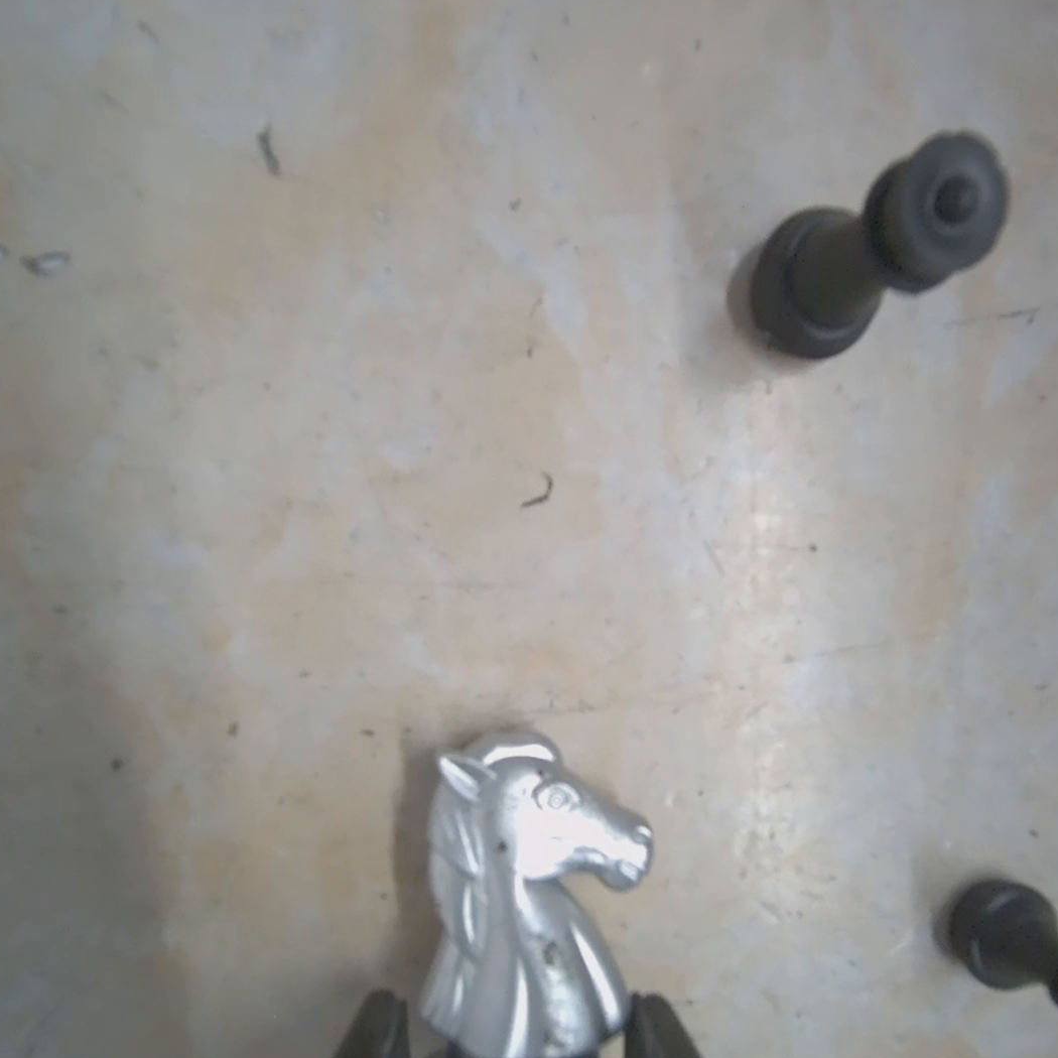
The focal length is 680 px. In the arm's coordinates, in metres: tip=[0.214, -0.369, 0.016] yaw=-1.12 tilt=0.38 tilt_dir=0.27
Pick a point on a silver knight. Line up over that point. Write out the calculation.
Silver knight: pixel (530, 881)
Where the gripper would land: (492, 1000)
Offset right in the image ≈ 0.004 m
Offset up in the image ≈ 0.022 m
Image right, in the arm's axes = (cos(yaw), sin(yaw)) = (cos(-1.12), sin(-1.12)) = (0.436, -0.900)
Image up, in the arm's axes = (-sin(yaw), cos(yaw)) = (0.900, 0.436)
Move = offset right × image right + offset up × image up = 0.004 × (0.436, -0.900) + 0.022 × (0.900, 0.436) = (0.022, 0.006) m
Target = tip + move = (0.214, -0.369) + (0.022, 0.006) = (0.236, -0.363) m
Length of the move = √(0.022² + 0.006²) = 0.023 m
Lined up already (within 0.02 m)? 0.023 ≥ 0.02, so no
